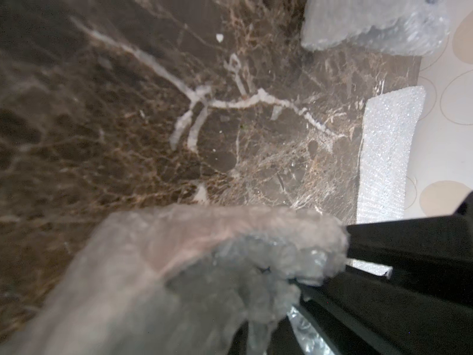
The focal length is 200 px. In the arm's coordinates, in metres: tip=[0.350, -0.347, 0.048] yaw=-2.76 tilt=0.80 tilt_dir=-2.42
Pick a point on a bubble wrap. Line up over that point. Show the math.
Bubble wrap: at (404, 27)
Going straight down, the gripper lands at: (212, 256)
Offset right in the picture ≈ 0.097 m
Offset up in the picture ≈ 0.124 m
Picture right, in the arm's axes = (cos(yaw), sin(yaw)) = (cos(-2.76), sin(-2.76)) = (-0.928, -0.372)
Picture up, in the arm's axes = (-sin(yaw), cos(yaw)) = (0.372, -0.928)
Move = offset right × picture right + offset up × picture up = 0.097 × (-0.928, -0.372) + 0.124 × (0.372, -0.928) = (-0.044, -0.151) m
New position = tip + move = (0.350, -0.347) + (-0.044, -0.151) = (0.306, -0.498) m
Length of the move = √((-0.044)² + (-0.151)²) = 0.157 m
Lined up to begin with (within 0.02 m)? 0.157 ≥ 0.02, so no
